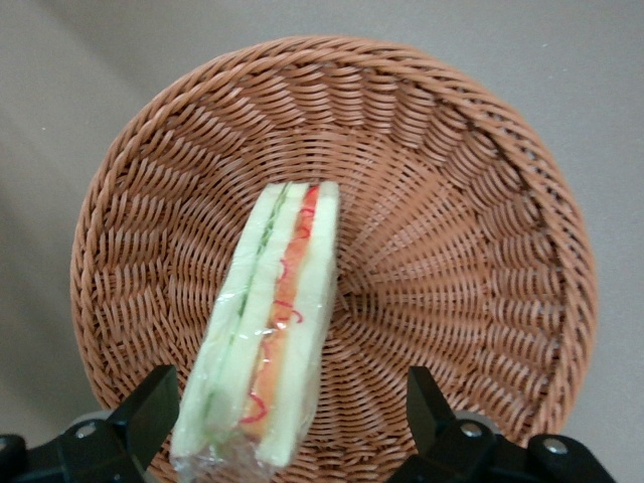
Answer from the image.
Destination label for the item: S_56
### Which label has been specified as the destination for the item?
The specified destination label is S_56.

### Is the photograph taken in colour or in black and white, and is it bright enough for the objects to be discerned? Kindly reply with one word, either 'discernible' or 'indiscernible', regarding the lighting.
Discernible

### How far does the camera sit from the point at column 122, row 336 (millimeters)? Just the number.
252

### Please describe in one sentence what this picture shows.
The picture shows a wrapped sandwich lying in a round woven basket on a grey surface, with two black gripper fingers at the lower edge.

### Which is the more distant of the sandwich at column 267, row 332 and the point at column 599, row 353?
point at column 599, row 353

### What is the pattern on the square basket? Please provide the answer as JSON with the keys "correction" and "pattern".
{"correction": "The basket is round, not square.", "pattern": "woven"}

